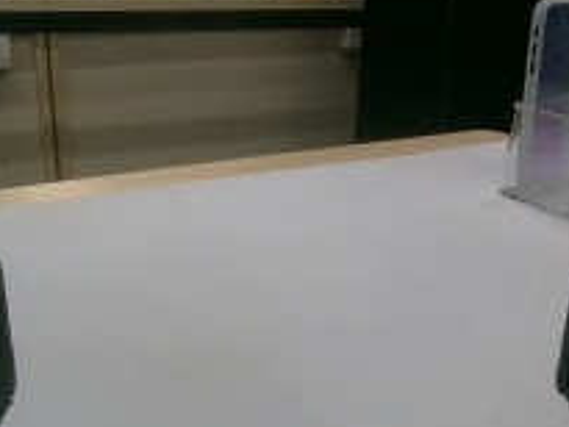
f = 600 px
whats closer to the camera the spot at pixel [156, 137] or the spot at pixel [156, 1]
The spot at pixel [156, 1]
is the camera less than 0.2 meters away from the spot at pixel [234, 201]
No
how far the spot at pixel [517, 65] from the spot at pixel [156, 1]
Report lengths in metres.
Around 0.78 meters
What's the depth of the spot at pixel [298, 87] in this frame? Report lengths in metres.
Around 1.89 meters
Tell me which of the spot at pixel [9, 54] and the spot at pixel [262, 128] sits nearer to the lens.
The spot at pixel [9, 54]
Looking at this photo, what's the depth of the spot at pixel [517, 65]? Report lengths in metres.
Around 1.36 meters
